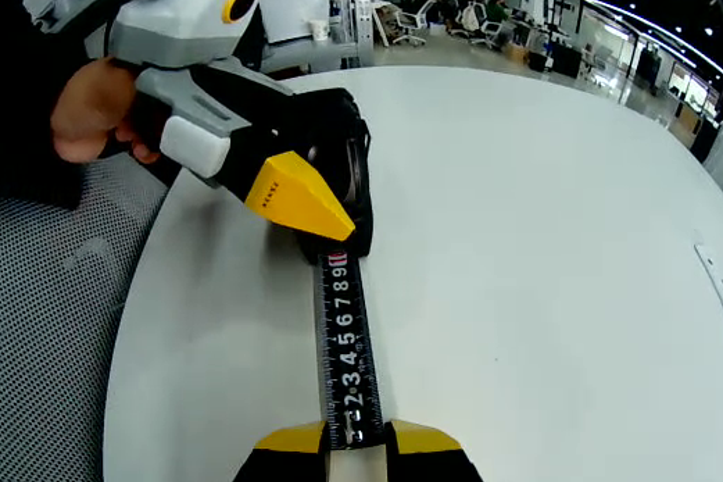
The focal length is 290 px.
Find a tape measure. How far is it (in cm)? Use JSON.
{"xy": [349, 388], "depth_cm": 11.5}
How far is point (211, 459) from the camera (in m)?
0.117
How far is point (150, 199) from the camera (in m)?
0.240
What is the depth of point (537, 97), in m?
0.339
